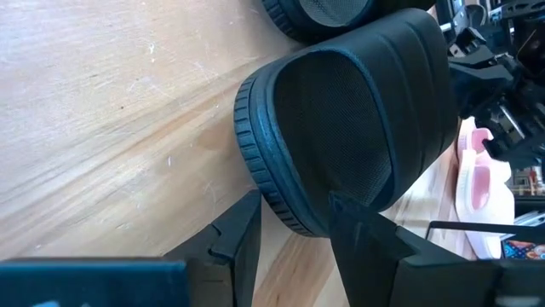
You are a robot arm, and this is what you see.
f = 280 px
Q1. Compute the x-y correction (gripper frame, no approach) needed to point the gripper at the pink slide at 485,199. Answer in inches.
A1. right by 12.3 in and down by 5.9 in

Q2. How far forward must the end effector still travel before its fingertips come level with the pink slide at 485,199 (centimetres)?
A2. approx. 27.6 cm

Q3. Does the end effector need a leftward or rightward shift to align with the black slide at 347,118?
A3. right

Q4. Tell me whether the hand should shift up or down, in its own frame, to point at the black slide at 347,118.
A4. up

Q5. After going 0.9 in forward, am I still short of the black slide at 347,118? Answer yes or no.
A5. yes

